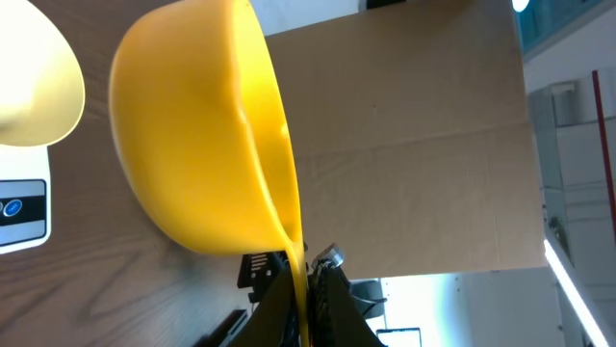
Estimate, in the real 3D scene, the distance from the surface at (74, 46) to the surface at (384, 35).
75.9 cm
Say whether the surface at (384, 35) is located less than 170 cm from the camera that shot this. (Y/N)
Y
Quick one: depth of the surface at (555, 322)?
249.9 cm
